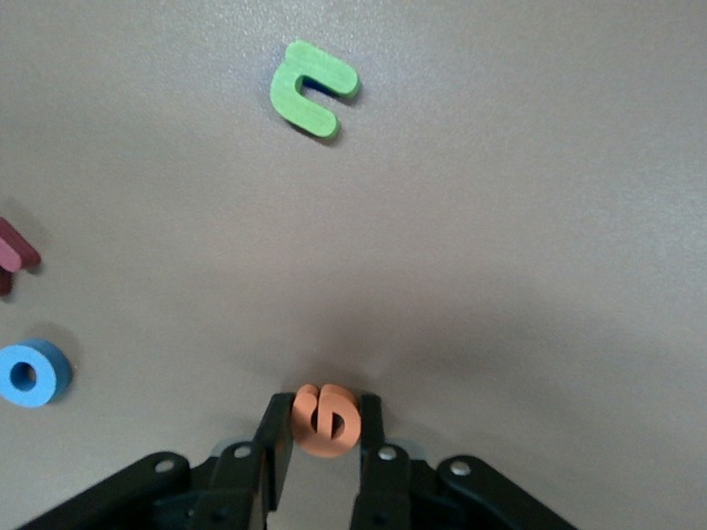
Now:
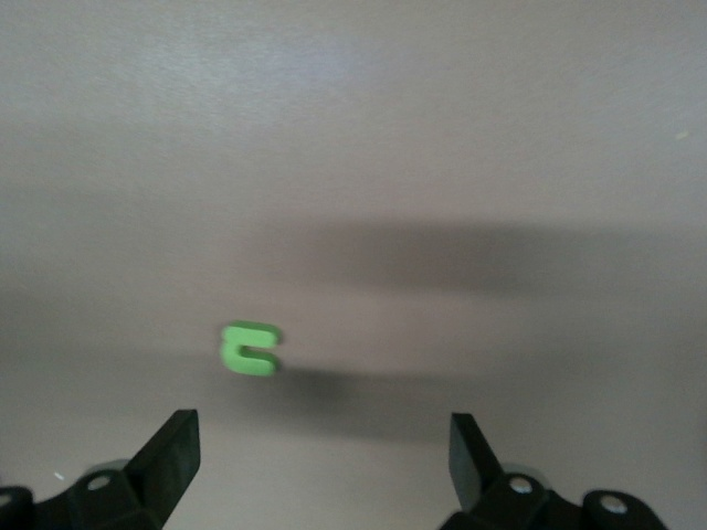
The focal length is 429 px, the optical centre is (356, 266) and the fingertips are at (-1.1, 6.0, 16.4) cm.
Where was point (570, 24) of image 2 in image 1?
out of view
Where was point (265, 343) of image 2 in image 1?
[339, 86]
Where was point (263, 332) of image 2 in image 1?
[342, 67]
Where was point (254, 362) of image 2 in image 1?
[312, 109]
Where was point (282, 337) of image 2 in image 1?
[362, 85]
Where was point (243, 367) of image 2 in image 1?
[294, 109]
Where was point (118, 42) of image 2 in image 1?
out of view
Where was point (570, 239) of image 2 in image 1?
out of view
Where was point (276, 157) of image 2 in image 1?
out of view
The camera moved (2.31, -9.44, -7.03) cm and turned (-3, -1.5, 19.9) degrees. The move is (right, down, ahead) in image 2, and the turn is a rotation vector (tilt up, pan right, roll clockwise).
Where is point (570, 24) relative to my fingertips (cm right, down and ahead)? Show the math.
Same point in image 1: out of view, so can't triangulate
Depth ≈ 17.0 cm
Right of the camera ≈ 8.6 cm
Down from the camera ≈ -9.7 cm
From the fingertips = (right, down, depth) − fingertips = (8.6, -9.7, 17.0) − (-1.1, 6.0, 16.4) = (9.7, -15.7, 0.6) cm
If I closed now, would that point be between the fingertips? no
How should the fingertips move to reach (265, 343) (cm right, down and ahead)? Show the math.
Same point in image 1: (339, 86)
Lens distortion: small
Corrected for the turn = (339, 86) rotated by (3, 1.5, -19.9) degrees = (284, 75)
Shift in y = 75 − 343 = -268 px
Pixels from centre = 75 − 266 = -191 px
Depth = (focal length × move down − pixels from centre × move ahead) / shift = (429 × (-9.44) − (-191) × (-7.03)) / (-268) = (-4049.76 − 1342.73) / (-268) = -5392.49 / (-268) = 20.1 cm
Right of the camera = (x − centre x) × depth / focal length = (265 − 356) × 20.1 / 429 = -4.3 cm
Down from the camera = (y − centre y) × depth / focal length = (343 − 266) × 20.1 / 429 = 3.6 cm
From the fingertips = (right, down, depth) − fingertips = (-4.3, 3.6, 20.1) − (-1.1, 6.0, 16.4) = (-3.2, -2.4, 3.7) cm
If I closed now, would that point be between the fingertips? no
